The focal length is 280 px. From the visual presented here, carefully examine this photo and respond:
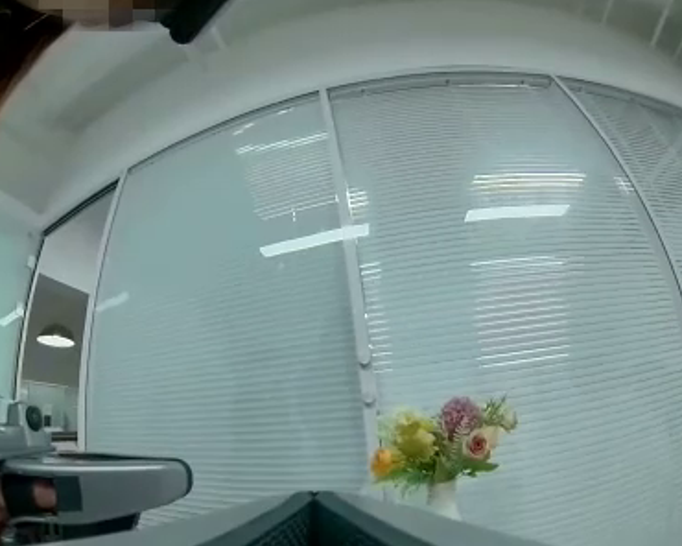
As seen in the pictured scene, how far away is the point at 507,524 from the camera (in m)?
0.431

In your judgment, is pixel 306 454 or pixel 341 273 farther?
pixel 341 273

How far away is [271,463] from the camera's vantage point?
1.934 ft

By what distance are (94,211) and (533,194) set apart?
2092mm

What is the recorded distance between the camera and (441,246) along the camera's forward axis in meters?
0.785

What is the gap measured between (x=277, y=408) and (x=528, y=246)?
83.4 cm

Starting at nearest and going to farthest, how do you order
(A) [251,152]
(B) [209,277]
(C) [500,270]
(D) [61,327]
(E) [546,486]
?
(E) [546,486]
(C) [500,270]
(B) [209,277]
(A) [251,152]
(D) [61,327]

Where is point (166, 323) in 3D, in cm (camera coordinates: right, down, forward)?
(-58.7, 14.5, 83.1)

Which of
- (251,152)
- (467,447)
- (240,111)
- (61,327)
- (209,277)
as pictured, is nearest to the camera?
(467,447)

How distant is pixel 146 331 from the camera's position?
836mm

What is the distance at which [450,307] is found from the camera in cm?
70.1

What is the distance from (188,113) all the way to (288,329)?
1.381 meters

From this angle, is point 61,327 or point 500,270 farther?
point 61,327

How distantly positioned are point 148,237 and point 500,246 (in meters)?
1.260

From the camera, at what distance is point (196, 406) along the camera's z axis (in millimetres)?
689

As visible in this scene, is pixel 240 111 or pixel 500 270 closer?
pixel 500 270

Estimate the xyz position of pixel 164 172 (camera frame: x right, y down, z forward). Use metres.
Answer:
(-0.801, -0.513, 1.197)

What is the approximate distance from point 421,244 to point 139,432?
1.071 m

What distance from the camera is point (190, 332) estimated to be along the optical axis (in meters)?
0.798

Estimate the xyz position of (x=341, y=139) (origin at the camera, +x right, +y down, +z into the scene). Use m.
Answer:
(0.008, -0.499, 1.048)

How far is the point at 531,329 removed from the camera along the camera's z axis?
0.642m

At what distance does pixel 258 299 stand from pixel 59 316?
3.738 metres

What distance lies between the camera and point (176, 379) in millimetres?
738
